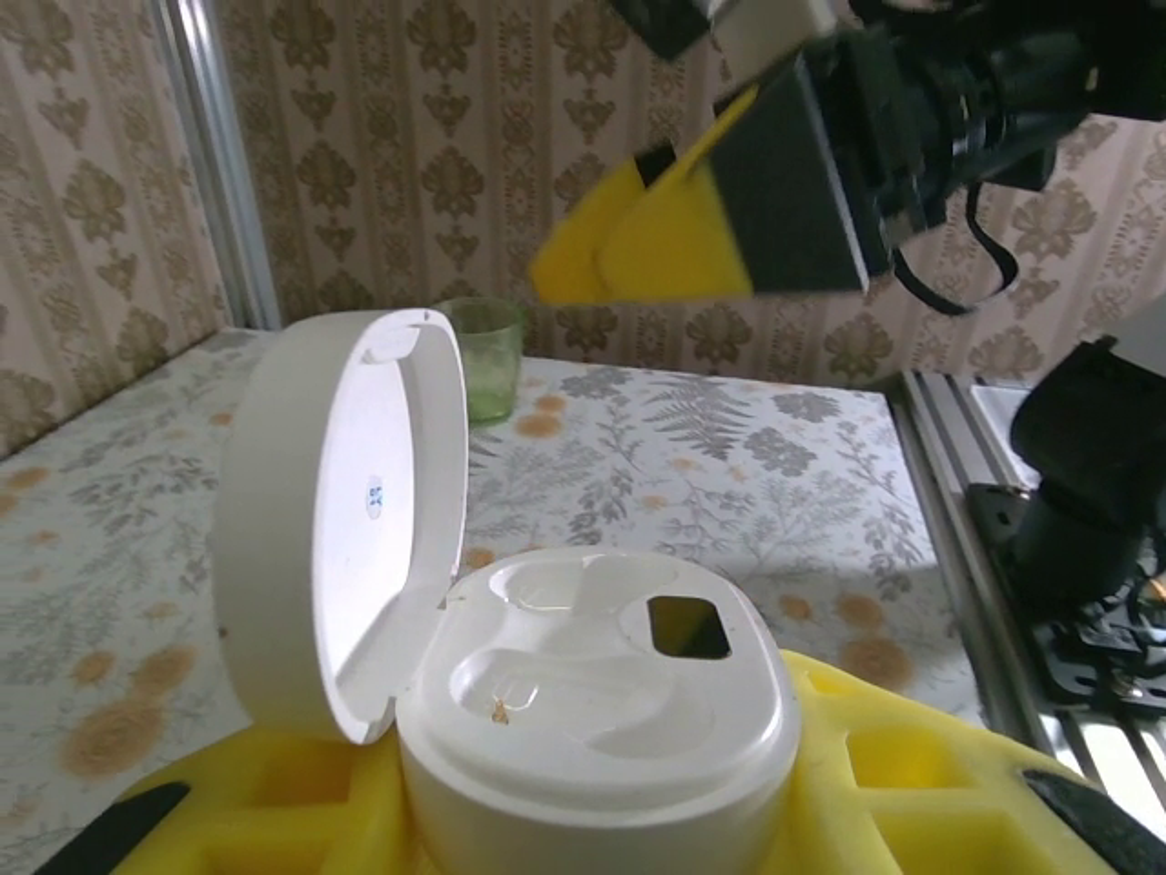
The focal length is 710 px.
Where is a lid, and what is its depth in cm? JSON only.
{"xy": [347, 520], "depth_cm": 7.9}
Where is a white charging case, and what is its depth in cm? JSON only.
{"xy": [602, 702], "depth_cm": 6.7}
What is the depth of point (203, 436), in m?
0.593
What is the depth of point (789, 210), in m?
0.176
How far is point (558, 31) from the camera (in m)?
0.630
